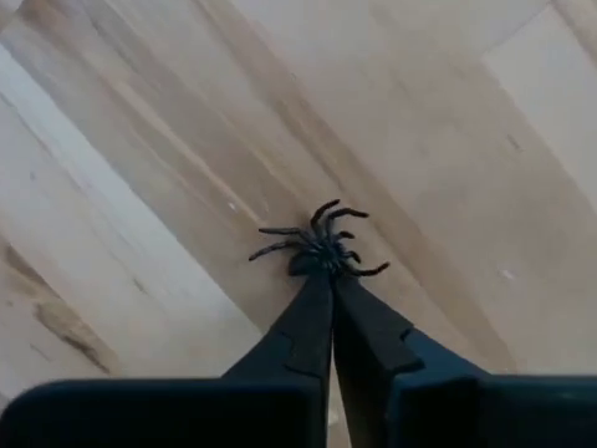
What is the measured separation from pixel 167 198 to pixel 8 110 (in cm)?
4.8

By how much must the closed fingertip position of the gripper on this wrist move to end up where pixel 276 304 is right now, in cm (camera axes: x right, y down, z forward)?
(-1.6, 0.4, 0.2)

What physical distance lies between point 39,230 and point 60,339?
0.116ft

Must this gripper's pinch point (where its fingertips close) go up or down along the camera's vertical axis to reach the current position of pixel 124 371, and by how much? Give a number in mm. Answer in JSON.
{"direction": "down", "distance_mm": 28}

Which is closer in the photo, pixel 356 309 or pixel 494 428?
pixel 494 428

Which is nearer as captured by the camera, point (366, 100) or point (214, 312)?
point (366, 100)

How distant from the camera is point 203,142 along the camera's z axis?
0.101 m

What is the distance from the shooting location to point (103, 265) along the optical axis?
0.115 m

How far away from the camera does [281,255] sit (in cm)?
10.7

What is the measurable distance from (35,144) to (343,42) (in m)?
0.085

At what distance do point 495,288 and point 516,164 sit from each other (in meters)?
0.031

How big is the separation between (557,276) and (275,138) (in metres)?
0.077

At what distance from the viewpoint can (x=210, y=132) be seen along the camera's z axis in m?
0.100

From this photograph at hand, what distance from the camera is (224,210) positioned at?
0.105 metres

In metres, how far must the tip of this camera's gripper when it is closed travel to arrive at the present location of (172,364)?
0.055

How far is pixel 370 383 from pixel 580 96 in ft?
0.249

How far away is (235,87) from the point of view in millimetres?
96

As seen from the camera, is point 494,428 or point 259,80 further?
point 259,80

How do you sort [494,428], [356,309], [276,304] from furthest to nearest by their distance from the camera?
1. [276,304]
2. [356,309]
3. [494,428]

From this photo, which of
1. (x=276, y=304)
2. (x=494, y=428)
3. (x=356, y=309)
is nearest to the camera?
(x=494, y=428)

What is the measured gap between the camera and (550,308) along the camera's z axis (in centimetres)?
10.1

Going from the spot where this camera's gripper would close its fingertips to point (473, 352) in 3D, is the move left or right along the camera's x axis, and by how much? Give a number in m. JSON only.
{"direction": "right", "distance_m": 0.037}

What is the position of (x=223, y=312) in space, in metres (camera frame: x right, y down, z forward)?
(-0.021, 0.025, 0.114)

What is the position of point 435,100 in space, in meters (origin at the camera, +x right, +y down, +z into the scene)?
(0.031, -0.028, 0.091)

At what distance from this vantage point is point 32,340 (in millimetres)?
126

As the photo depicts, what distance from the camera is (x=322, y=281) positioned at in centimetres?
10.1

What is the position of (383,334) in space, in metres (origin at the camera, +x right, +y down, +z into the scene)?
(0.015, 0.020, 0.072)
